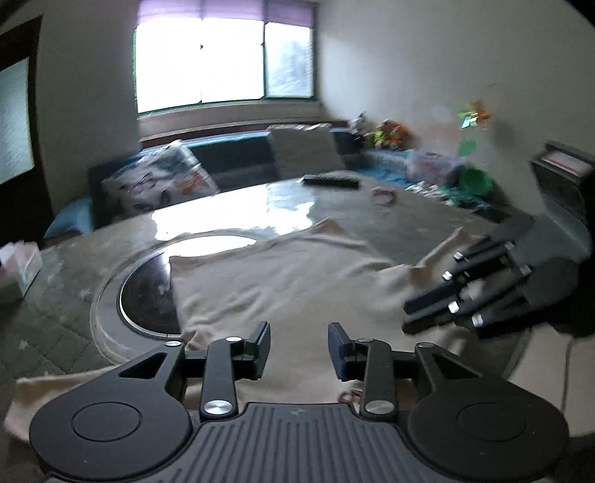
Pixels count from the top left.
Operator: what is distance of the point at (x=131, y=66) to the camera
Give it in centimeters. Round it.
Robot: 127 centimeters
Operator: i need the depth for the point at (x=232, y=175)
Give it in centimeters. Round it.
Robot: 193 centimeters
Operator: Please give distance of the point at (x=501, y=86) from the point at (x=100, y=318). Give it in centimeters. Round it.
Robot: 232 centimeters
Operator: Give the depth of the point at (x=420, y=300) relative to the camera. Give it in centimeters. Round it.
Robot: 23 centimeters
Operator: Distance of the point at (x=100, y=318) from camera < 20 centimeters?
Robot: no
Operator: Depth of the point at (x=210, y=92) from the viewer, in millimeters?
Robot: 2298 millimeters
